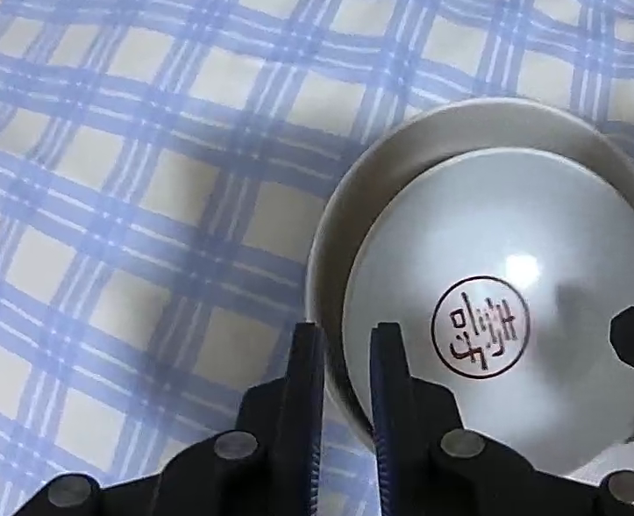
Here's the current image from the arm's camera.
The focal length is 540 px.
Question: Tell me the distance between the camera and point column 64, row 75. Use a full sentence.
Answer: Relative to the camera, point column 64, row 75 sits at a depth of 256 millimeters.

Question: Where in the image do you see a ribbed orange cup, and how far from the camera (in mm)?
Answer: I don't see a ribbed orange cup.

Question: Range to point column 60, row 83? Use a full sentence.
Answer: Point column 60, row 83 sits 255 millimeters from the camera.

